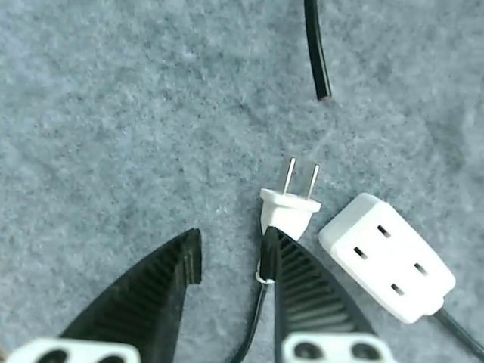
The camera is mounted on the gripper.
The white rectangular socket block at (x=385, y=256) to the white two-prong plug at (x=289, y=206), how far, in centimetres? 4.3 cm
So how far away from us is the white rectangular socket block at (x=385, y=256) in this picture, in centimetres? 13.9 cm
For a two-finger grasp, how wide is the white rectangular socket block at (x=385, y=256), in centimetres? 3.1 cm
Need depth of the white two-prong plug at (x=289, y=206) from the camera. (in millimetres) 147 mm
